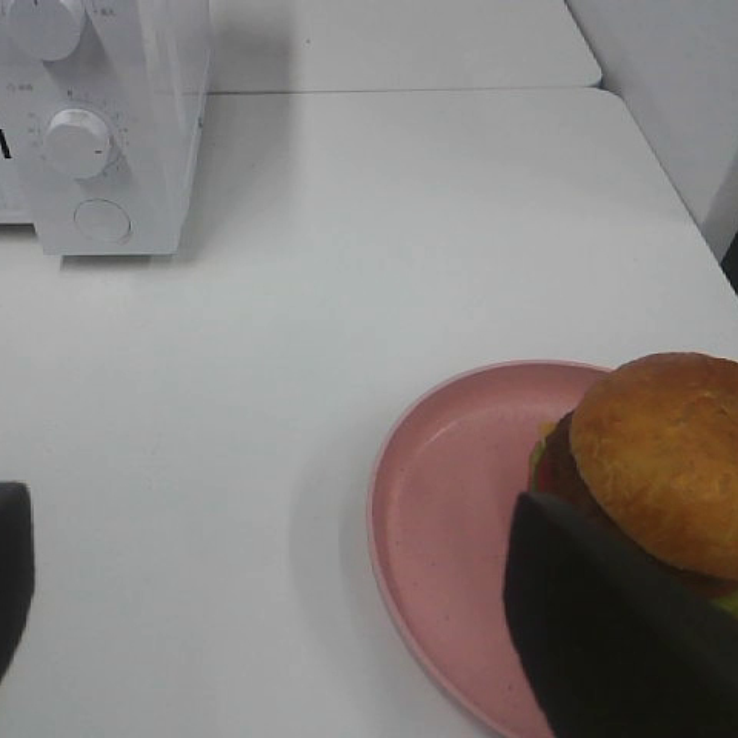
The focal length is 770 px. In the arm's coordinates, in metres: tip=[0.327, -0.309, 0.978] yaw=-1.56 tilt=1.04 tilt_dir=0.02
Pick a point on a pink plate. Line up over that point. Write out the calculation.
Pink plate: pixel (462, 521)
Where the gripper would land: below the picture
Gap right in the picture ~ 0.084 m
Gap up in the picture ~ 0.119 m
Picture right, in the arm's axes = (cos(yaw), sin(yaw)) = (cos(-1.56), sin(-1.56)) = (0.011, -1.000)
Picture up, in the arm's axes = (-sin(yaw), cos(yaw)) = (1.000, 0.011)
Move = gap right * picture right + gap up * picture up = 0.084 * (0.011, -1.000) + 0.119 * (1.000, 0.011) = (0.120, -0.083) m
New position = tip + move = (0.327, -0.309) + (0.120, -0.083) = (0.447, -0.392) m
Distance to move = sqrt(0.120**2 + (-0.083)**2) = 0.146 m
Lined up before the move (within 0.02 m)? 0.146 >= 0.02, so no
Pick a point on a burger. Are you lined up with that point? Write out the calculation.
Burger: pixel (669, 477)
Where the gripper would land: below the picture
Gap right in the picture ~ 0.138 m
Gap up in the picture ~ 0.094 m
Picture right, in the arm's axes = (cos(yaw), sin(yaw)) = (cos(-1.56), sin(-1.56)) = (0.011, -1.000)
Picture up, in the arm's axes = (-sin(yaw), cos(yaw)) = (1.000, 0.011)
Move = gap right * picture right + gap up * picture up = 0.138 * (0.011, -1.000) + 0.094 * (1.000, 0.011) = (0.096, -0.137) m
New position = tip + move = (0.327, -0.309) + (0.096, -0.137) = (0.423, -0.446) m
Distance to move = sqrt(0.096**2 + (-0.137)**2) = 0.167 m
Lined up (within 0.02 m)? 0.167 >= 0.02, so no
